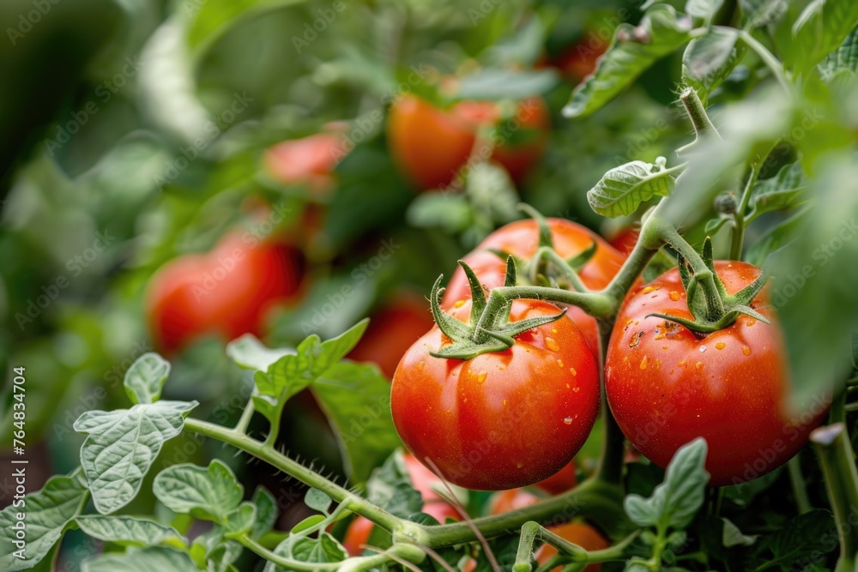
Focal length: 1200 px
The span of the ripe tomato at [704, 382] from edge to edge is 0.072 m.
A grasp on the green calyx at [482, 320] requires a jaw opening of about 0.042 m.
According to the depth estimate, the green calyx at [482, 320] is 0.397 m from the camera.
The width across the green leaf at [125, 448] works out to 0.040 m.
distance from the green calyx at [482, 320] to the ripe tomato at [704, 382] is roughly 0.075 m
